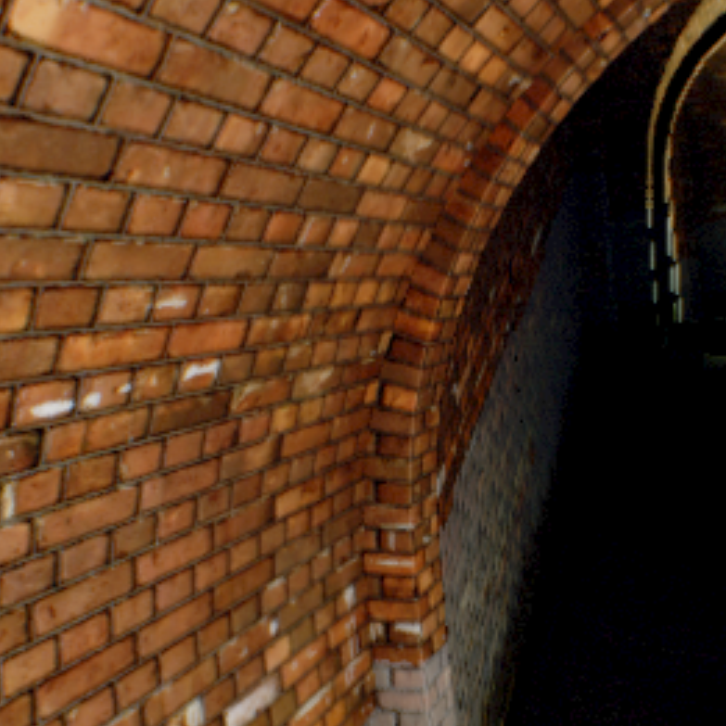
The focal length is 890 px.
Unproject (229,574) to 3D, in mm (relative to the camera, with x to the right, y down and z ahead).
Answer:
(-352, 600, 2508)

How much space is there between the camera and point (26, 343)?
1674 millimetres

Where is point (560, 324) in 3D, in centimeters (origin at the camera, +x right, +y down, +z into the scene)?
(156, -27, 680)

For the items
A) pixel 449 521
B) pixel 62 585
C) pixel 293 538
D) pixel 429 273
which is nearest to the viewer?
pixel 62 585

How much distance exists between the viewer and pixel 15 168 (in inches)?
58.4

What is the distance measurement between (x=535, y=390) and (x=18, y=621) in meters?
4.52

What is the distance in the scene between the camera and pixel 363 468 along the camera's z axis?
3.25m

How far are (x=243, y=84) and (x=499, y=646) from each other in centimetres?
375

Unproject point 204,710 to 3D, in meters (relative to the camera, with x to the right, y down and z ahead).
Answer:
(-0.41, 0.95, 2.40)

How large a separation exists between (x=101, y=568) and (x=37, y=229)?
31.9 inches

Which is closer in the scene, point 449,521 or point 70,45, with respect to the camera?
point 70,45

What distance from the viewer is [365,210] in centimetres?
255

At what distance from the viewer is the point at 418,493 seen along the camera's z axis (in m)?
3.26

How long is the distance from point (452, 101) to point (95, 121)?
1238 mm

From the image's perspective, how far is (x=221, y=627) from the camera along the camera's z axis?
2478 millimetres

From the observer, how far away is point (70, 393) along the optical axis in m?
1.82

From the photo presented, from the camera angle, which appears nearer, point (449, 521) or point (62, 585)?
point (62, 585)

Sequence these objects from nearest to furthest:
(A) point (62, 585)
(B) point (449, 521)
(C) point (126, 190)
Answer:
(C) point (126, 190) < (A) point (62, 585) < (B) point (449, 521)

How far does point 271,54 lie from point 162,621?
1.33 metres

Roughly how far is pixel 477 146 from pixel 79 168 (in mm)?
1613

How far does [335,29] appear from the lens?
74.9 inches

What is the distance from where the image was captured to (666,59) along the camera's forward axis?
37.1 feet

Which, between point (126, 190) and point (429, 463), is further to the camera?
point (429, 463)
